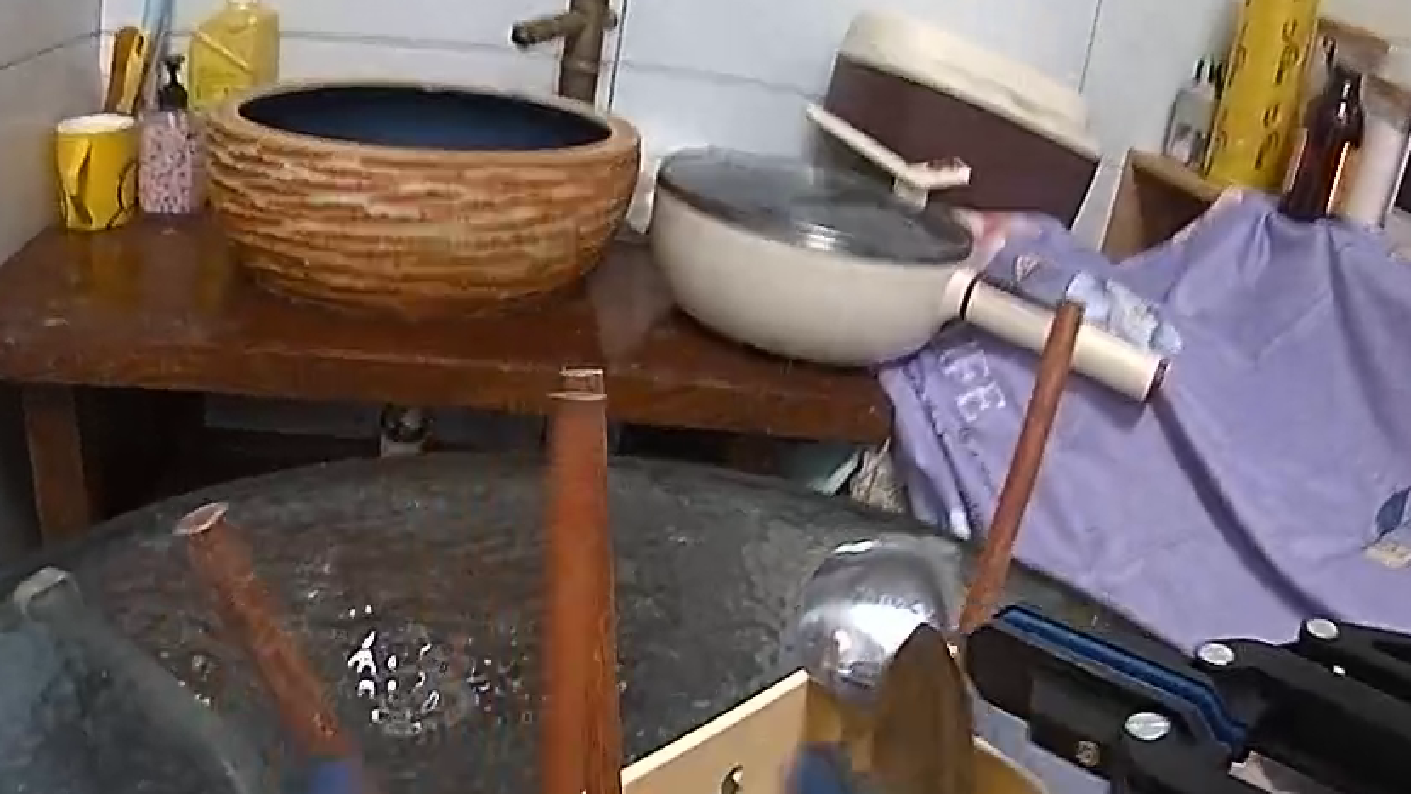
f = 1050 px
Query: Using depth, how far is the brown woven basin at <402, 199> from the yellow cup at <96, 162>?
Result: 0.415 metres
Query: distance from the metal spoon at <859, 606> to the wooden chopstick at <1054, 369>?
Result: 0.076 metres
